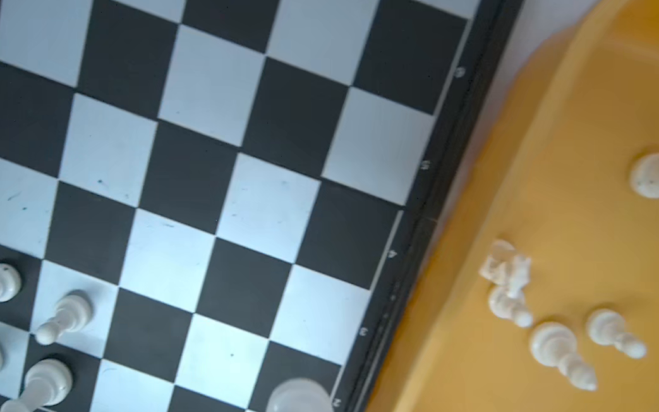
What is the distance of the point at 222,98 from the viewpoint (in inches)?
6.70

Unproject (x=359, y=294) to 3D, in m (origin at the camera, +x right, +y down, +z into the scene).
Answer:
(0.012, 0.036, 0.186)

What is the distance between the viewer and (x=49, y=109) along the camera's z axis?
169mm

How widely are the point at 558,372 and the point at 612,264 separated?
5.4 cm

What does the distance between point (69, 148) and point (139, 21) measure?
58 mm

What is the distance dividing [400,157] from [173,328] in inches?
4.83

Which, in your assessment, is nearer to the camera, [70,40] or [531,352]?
[70,40]

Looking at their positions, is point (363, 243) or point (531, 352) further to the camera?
point (531, 352)

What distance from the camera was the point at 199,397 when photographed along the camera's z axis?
193 mm

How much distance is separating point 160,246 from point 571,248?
0.608 ft

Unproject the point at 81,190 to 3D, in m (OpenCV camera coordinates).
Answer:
(-0.107, -0.006, 0.175)

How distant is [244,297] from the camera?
185 mm

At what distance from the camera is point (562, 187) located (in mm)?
198

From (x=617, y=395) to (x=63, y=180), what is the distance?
0.274 metres

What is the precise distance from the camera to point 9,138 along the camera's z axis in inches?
6.72

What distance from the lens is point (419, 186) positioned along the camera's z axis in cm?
17.9

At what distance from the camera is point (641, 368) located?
0.699ft

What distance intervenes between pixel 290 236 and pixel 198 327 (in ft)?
0.192

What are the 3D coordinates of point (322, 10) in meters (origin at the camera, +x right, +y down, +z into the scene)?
(-0.004, -0.070, 0.166)

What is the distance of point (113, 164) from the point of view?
173mm

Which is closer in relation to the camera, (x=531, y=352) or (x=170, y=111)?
(x=170, y=111)
